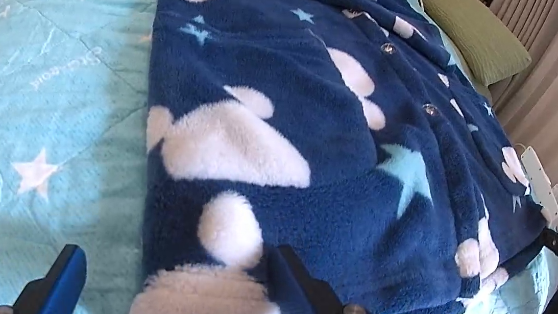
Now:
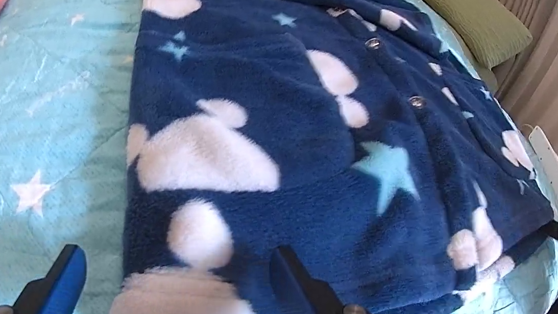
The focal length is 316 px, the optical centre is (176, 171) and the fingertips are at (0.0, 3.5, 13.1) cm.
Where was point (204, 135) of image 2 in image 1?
[234, 123]
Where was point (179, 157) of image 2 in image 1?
[209, 144]
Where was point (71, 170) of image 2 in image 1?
[80, 151]
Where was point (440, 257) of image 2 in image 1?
[448, 264]
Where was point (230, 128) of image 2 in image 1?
[259, 119]
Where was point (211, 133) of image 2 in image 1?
[241, 122]
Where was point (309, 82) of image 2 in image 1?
[331, 79]
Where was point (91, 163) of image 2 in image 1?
[104, 144]
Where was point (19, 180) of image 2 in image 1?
[21, 159]
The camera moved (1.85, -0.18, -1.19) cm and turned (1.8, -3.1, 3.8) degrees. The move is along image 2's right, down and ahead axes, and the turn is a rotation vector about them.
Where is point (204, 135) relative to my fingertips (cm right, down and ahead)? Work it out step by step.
Same point in image 1: (234, 123)
Lens distortion: small
With the camera's turn undone = (234, 123) rotated by (-1.8, 3.1, -3.8) degrees = (249, 128)
Disparity in x = 249 - 204 = 45 px
Pixels from centre = 249 - 176 = 73 px
Depth = (focal length * move right - pixels from centre * move ahead) / disparity = (316 * 1.85 - 73 * (-1.19)) / 45 = (584.6 - (-86.87)) / 45 = 671.47 / 45 = 14.9 cm
Right of the camera = (x - centre x) * depth / focal length = (204 - 176) * 14.9 / 316 = 1.3 cm
Down from the camera = (y - centre y) * depth / focal length = (135 - 171) * 14.9 / 316 = -1.7 cm
Offset = (right, down, depth) - fingertips = (1.3, -1.7, 14.9) - (0.0, 3.5, 13.1) = (1.3, -5.2, 1.8) cm
Between the fingers? no
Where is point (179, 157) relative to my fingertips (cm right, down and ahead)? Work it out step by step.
Same point in image 1: (209, 144)
Lens distortion: small
With the camera's turn undone = (209, 144) rotated by (-1.8, 3.1, -3.8) degrees = (225, 151)
Disparity in x = 225 - 179 = 46 px
Pixels from centre = 225 - 176 = 49 px
Depth = (focal length * move right - pixels from centre * move ahead) / disparity = (316 * 1.85 - 49 * (-1.19)) / 46 = (584.6 - (-58.31)) / 46 = 642.91 / 46 = 14.0 cm
Right of the camera = (x - centre x) * depth / focal length = (179 - 176) * 14.0 / 316 = 0.1 cm
Down from the camera = (y - centre y) * depth / focal length = (157 - 171) * 14.0 / 316 = -0.6 cm
Offset = (right, down, depth) - fingertips = (0.1, -0.6, 14.0) - (0.0, 3.5, 13.1) = (0.1, -4.1, 0.9) cm
Between the fingers? no
